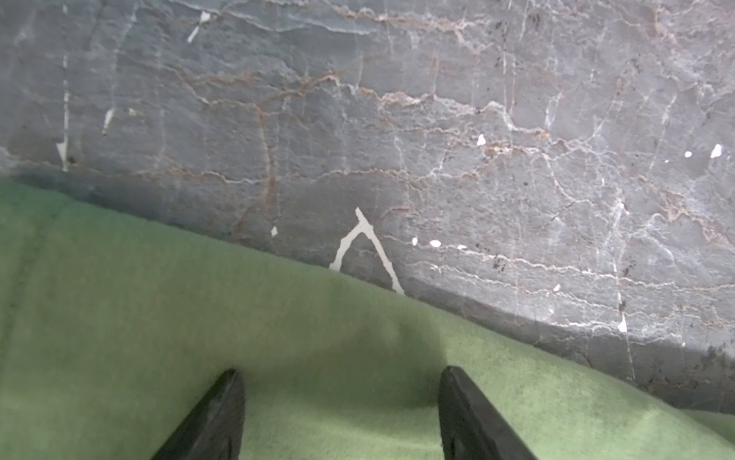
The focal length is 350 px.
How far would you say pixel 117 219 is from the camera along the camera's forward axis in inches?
3.17

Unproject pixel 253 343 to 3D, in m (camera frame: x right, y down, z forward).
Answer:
(-0.031, 0.028, 0.092)

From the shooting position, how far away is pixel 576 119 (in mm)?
127

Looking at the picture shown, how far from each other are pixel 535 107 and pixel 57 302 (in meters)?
0.147

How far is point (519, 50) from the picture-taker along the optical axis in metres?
0.115

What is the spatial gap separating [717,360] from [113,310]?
23.3 centimetres

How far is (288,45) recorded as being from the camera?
9.1 centimetres

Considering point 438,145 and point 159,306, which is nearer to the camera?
point 159,306

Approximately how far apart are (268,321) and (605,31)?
5.79 inches

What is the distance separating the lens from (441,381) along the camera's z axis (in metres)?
0.104

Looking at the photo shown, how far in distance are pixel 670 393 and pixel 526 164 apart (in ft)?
0.384

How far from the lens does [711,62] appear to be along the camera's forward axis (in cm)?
14.6

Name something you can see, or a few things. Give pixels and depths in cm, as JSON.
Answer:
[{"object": "green cloth", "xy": [114, 332], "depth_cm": 8.1}]

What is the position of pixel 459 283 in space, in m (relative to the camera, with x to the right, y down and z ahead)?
(0.030, 0.016, 0.119)

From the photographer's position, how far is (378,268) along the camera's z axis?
0.109 m

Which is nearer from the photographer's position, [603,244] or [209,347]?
[209,347]

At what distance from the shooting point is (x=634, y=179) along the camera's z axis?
139 mm

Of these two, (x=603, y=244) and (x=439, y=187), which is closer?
(x=439, y=187)
